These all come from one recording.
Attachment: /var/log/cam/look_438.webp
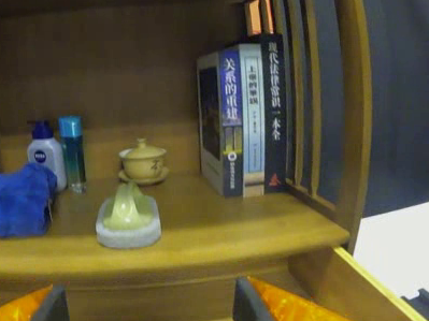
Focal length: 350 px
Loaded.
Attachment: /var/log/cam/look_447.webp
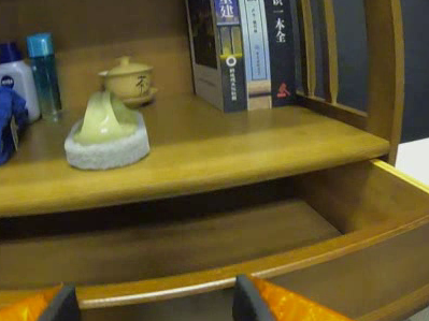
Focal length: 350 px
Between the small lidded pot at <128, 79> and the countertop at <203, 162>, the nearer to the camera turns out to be the countertop.
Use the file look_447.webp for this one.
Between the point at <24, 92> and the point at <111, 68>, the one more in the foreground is the point at <24, 92>.
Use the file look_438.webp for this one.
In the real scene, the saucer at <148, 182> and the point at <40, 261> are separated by 29.4 cm, point to point.
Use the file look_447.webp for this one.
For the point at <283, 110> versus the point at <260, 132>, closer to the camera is the point at <260, 132>.
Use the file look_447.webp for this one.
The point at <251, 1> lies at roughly 39.5 cm from the camera.
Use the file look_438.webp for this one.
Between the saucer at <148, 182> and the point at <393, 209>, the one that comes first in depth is the saucer at <148, 182>.
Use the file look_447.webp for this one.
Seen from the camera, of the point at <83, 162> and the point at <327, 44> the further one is the point at <327, 44>.
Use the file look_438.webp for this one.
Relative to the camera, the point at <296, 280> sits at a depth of 48.5 cm.
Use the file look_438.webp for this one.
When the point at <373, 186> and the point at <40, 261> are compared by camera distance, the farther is the point at <373, 186>.
